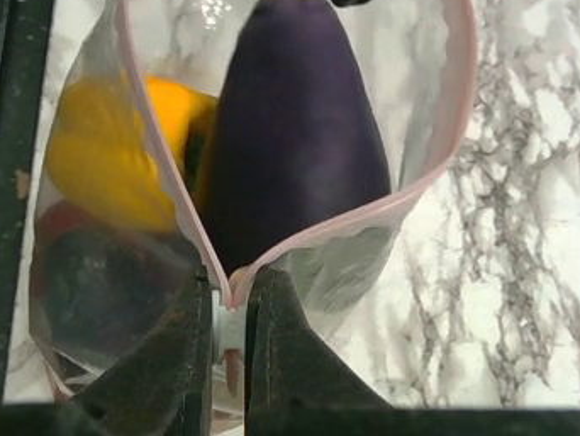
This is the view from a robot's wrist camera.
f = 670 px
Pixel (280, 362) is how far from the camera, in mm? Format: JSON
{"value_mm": 91}
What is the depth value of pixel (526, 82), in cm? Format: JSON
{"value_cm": 62.9}
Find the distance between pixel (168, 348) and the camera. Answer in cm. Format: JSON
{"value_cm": 9.7}
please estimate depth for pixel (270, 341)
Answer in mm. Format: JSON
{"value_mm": 99}
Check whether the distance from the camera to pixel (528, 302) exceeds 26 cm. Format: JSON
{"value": true}
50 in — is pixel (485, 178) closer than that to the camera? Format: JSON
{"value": true}
